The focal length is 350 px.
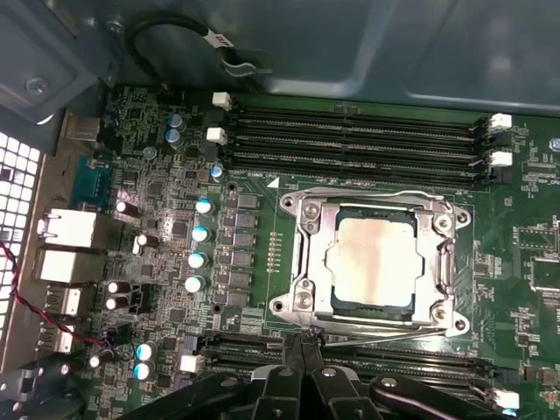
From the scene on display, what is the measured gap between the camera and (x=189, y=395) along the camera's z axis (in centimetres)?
9.4

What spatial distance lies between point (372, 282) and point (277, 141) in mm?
92

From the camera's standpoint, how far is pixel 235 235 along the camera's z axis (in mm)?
184

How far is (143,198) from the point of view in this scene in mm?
196

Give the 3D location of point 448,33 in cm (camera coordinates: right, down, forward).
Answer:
(7.1, -7.6, 14.3)

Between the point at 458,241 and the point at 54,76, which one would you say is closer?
the point at 54,76

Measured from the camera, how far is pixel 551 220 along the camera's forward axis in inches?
7.36

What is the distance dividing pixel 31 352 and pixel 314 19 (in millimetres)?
201

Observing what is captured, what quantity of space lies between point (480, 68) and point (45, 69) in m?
0.190

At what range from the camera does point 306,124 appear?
7.81 inches

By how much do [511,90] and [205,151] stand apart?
0.165 meters

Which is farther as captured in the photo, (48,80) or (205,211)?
(205,211)

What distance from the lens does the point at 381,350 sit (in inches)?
6.94

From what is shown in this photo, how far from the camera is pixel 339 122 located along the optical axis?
0.194m

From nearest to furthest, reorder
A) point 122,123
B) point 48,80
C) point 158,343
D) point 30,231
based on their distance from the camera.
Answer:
point 48,80, point 30,231, point 158,343, point 122,123

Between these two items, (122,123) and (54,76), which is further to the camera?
(122,123)

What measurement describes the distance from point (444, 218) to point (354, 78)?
89 mm

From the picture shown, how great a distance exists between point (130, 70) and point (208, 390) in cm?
16.9

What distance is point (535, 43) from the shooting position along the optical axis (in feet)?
0.473

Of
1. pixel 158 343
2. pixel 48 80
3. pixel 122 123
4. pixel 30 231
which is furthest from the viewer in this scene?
pixel 122 123

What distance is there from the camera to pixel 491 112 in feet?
0.650

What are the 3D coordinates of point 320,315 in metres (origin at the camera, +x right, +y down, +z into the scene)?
(0.021, 0.051, 0.177)

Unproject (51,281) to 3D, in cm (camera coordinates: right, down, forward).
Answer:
(-11.1, 3.3, 16.8)
